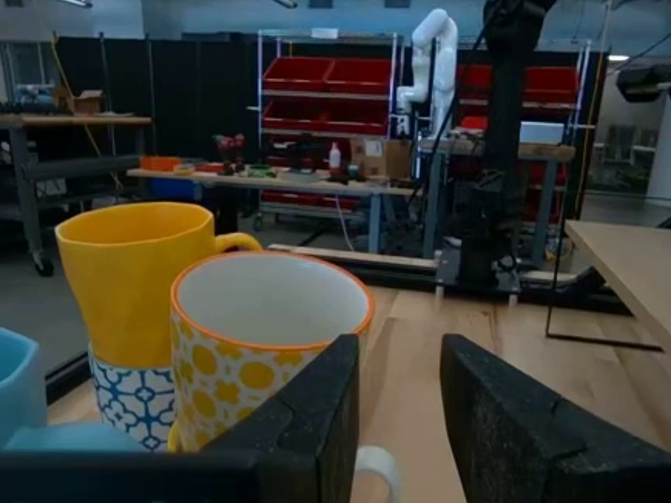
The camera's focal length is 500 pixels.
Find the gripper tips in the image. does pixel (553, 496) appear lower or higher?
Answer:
Pixel (553, 496) is lower in the image.
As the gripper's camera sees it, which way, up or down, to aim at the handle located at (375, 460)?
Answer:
Down from the camera's view.
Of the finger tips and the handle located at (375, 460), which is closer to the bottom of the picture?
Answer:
The handle located at (375, 460) is nearer the bottom of the picture than the finger tips.
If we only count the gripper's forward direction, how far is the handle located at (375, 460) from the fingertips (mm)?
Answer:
Roughly 100 millimetres.
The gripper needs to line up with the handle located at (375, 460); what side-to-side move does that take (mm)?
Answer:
For the handle located at (375, 460): 4 millimetres left.
